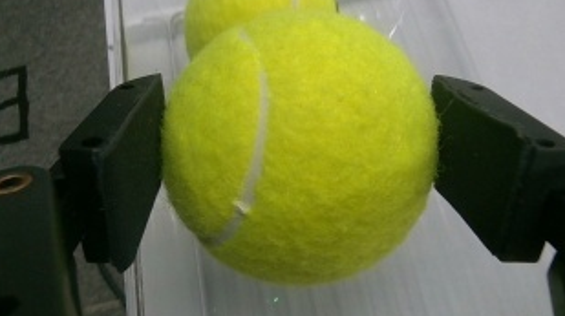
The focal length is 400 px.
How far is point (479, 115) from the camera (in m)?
0.088
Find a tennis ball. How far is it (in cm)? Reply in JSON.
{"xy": [300, 121], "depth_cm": 8.0}
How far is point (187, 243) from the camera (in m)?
0.171
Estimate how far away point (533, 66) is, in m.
0.198
